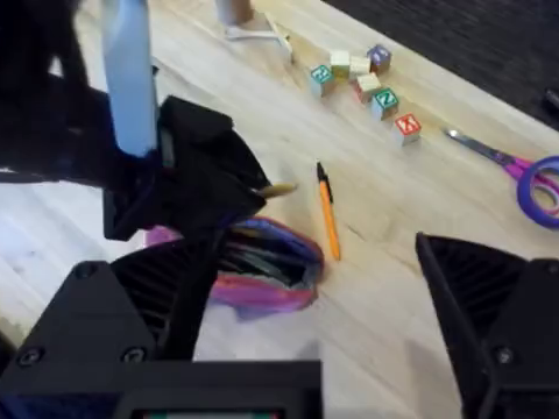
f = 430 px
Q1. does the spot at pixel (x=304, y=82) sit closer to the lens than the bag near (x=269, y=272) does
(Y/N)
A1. N.

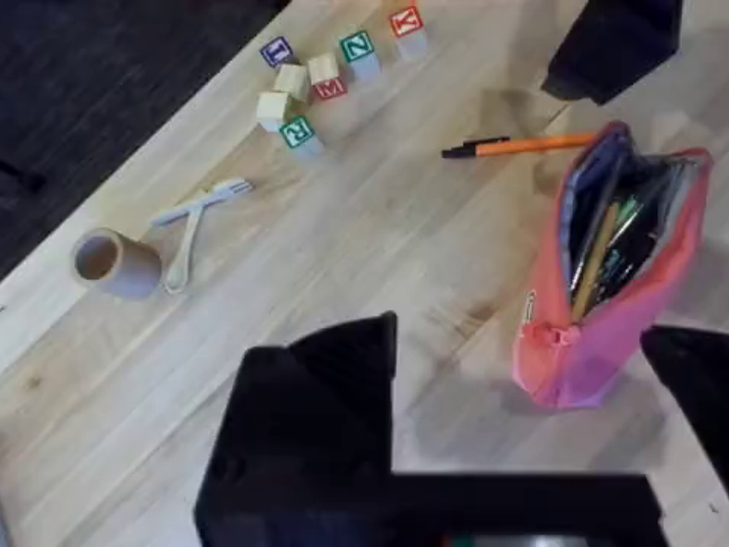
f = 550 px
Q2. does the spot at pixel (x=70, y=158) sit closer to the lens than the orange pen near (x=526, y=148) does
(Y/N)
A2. N.

